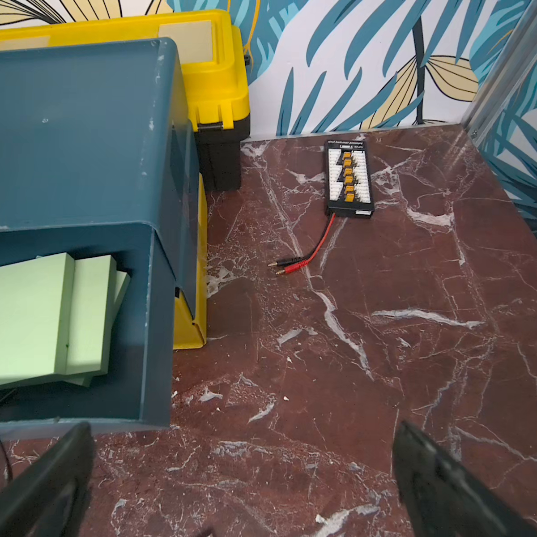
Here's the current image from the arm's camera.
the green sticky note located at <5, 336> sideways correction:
left by 148 millimetres
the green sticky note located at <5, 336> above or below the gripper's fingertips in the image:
above
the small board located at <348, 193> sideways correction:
right by 157 millimetres
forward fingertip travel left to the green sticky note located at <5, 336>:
85 millimetres
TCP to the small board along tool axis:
387 millimetres
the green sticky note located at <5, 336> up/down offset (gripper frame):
down by 34 millimetres
